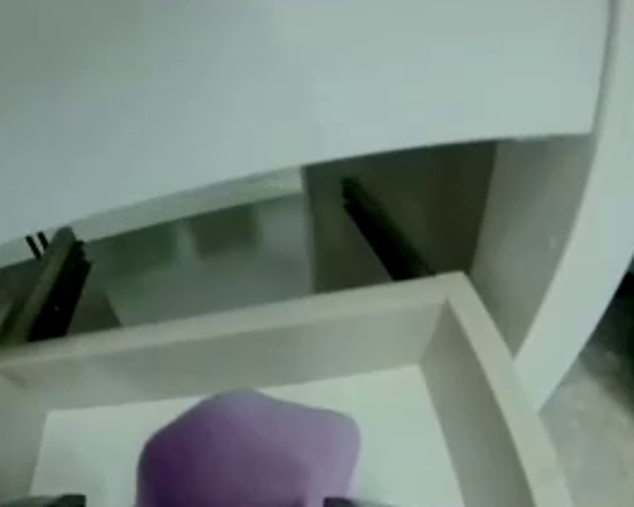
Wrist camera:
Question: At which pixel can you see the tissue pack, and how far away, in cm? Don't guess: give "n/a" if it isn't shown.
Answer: n/a

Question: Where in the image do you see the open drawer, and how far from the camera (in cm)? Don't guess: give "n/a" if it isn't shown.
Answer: [503, 417], 12.2 centimetres

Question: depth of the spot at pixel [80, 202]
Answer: 7.8 centimetres

